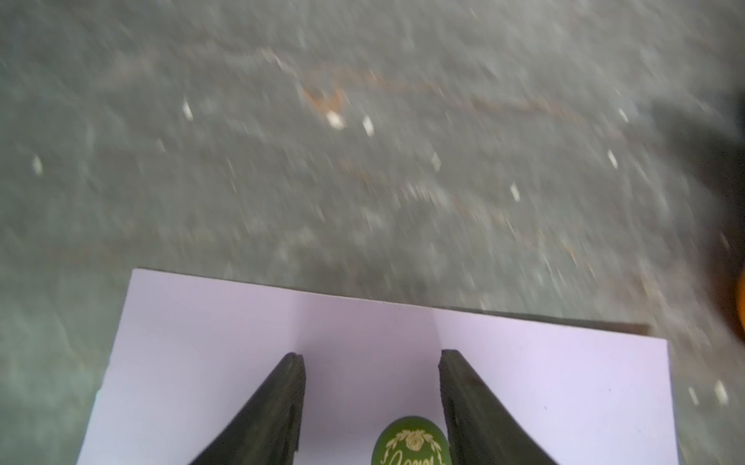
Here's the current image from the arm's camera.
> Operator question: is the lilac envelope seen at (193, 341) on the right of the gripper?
No
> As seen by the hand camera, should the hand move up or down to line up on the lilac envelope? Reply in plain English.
In the picture, up.
